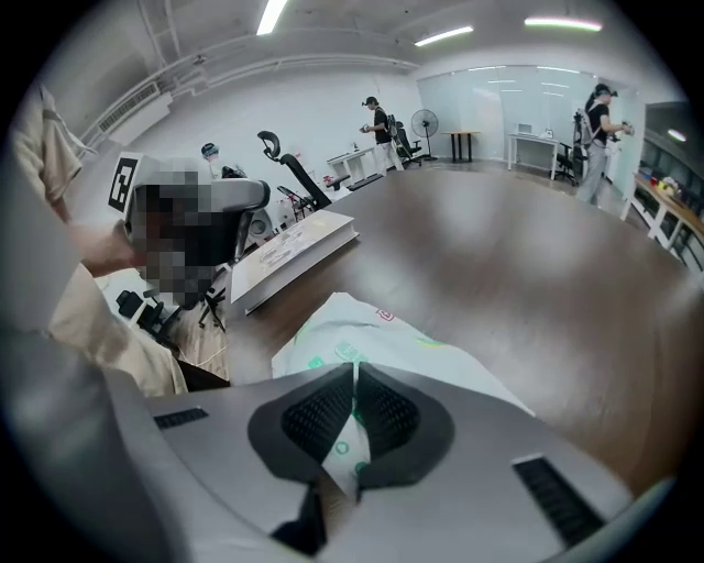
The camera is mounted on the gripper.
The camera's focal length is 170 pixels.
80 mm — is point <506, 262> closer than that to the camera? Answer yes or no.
No.
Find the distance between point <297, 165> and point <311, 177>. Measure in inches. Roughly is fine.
About 97 in.
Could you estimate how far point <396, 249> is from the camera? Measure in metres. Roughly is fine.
About 0.27 m.
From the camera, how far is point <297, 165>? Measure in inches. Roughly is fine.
About 31 in.
